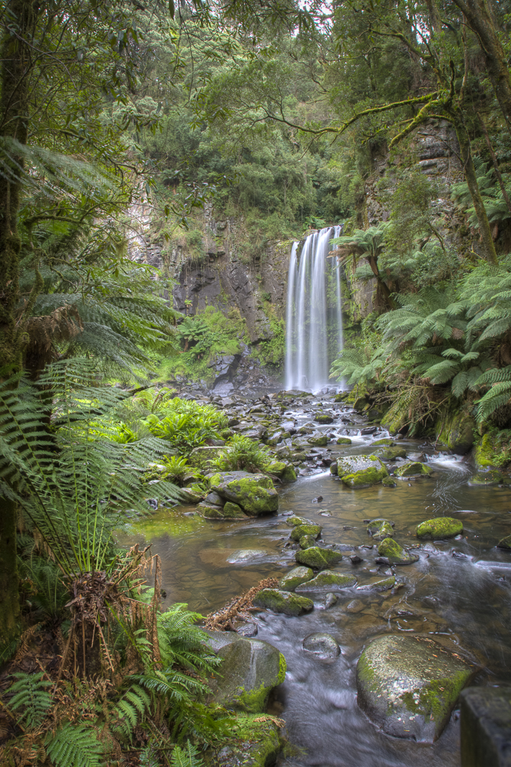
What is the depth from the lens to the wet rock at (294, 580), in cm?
326.7
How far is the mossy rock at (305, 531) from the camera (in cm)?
413.7
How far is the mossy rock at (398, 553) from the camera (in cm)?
360.4
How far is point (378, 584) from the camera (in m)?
3.14
